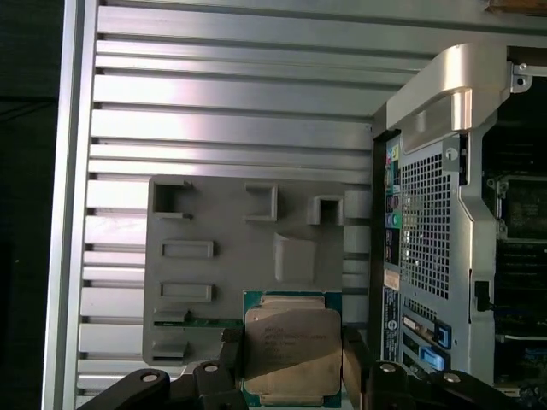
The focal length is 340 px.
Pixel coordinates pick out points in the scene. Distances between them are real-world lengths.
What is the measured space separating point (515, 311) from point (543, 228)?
0.098m

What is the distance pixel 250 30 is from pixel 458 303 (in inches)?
13.81

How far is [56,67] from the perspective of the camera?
1209 millimetres

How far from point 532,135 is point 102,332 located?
20.90 inches

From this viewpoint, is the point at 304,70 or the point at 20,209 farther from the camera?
the point at 20,209

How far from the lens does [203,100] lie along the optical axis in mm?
387

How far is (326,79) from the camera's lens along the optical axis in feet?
1.292

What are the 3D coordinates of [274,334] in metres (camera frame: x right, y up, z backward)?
(0.001, -0.056, -0.150)

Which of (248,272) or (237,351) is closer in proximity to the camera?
(237,351)

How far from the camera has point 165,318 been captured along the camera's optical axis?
34.9 centimetres

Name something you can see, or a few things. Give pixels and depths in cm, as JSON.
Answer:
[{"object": "narrow green strip", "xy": [204, 321], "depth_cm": 36.5}, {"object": "grey tray", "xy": [213, 227], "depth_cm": 37.6}, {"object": "slatted table", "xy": [221, 102], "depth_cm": 38.8}, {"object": "cpu", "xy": [294, 350], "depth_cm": 14.9}]

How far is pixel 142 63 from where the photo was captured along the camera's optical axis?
38.5cm

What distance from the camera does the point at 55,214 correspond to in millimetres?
374

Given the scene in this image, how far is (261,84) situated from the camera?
390mm

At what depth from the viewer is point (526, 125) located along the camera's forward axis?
1.224 ft

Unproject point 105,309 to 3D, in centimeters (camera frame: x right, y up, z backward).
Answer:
(-18.5, -11.3, -37.5)

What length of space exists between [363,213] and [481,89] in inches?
7.51

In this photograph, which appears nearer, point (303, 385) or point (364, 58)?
point (303, 385)
